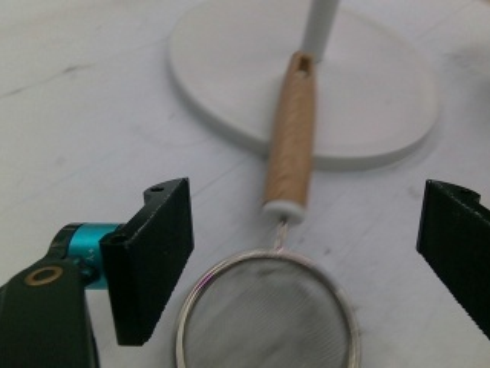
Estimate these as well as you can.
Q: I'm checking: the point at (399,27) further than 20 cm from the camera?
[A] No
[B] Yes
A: [B] Yes
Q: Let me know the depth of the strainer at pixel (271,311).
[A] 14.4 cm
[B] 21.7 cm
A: [A] 14.4 cm
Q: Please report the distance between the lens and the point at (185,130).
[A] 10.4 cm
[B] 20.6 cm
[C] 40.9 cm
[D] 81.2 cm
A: [B] 20.6 cm
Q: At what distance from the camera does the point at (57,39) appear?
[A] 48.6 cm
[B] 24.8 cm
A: [B] 24.8 cm
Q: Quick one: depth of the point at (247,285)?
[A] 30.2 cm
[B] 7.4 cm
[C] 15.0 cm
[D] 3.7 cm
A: [C] 15.0 cm
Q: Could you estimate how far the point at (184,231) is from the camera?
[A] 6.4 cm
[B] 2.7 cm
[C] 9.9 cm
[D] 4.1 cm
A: [C] 9.9 cm
